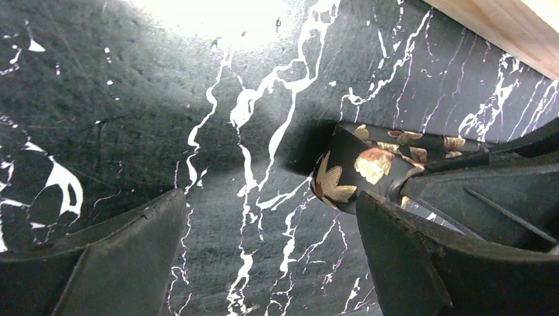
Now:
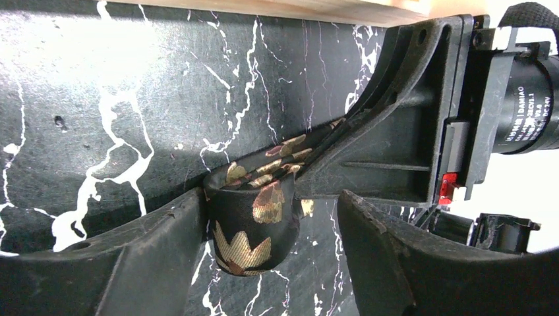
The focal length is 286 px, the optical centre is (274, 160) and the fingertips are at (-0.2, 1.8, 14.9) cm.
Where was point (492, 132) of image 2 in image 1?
out of view
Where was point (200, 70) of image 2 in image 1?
[373, 32]
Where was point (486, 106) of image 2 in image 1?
out of view
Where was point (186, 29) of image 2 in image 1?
out of view
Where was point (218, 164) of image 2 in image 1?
[349, 115]
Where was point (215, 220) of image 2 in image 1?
[328, 150]
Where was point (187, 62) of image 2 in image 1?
[368, 21]
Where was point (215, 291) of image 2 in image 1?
[297, 216]
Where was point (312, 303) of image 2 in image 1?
[352, 284]
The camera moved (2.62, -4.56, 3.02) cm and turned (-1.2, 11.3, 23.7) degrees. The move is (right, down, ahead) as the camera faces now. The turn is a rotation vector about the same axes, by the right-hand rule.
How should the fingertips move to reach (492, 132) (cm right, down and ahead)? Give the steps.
Same point in image 1: out of view, so can't triangulate
Depth ≈ 14.4 cm
Right of the camera ≈ 11.2 cm
Down from the camera ≈ -1.4 cm
Offset = (right, down, depth) - fingertips = (11.2, -1.4, 14.4) - (-0.2, 1.8, 14.9) = (11.4, -3.2, -0.5) cm
If I closed now, would that point be between the fingertips? no
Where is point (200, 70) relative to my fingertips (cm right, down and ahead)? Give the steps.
Same point in image 1: (373, 32)
Lens distortion: small
Without the rotation = (373, 32) rotated by (1.2, -11.3, -23.7) degrees = (257, 11)
Shift in y = 11 - 70 = -59 px
Pixels from centre = 11 - 160 = -149 px
Depth = (focal length * move down - pixels from centre * move ahead) / shift = (286 * (-4.56) - (-149) * 3.02) / (-59) = (-1304.16 - (-449.98)) / (-59) = -854.18 / (-59) = 14.5 cm
Right of the camera = (x - centre x) * depth / focal length = (200 - 274) * 14.5 / 286 = -3.8 cm
Down from the camera = (y - centre y) * depth / focal length = (70 - 160) * 14.5 / 286 = -4.6 cm
Offset = (right, down, depth) - fingertips = (-3.8, -4.6, 14.5) - (-0.2, 1.8, 14.9) = (-3.6, -6.4, -0.4) cm
If I closed now, would that point be between the fingertips? no
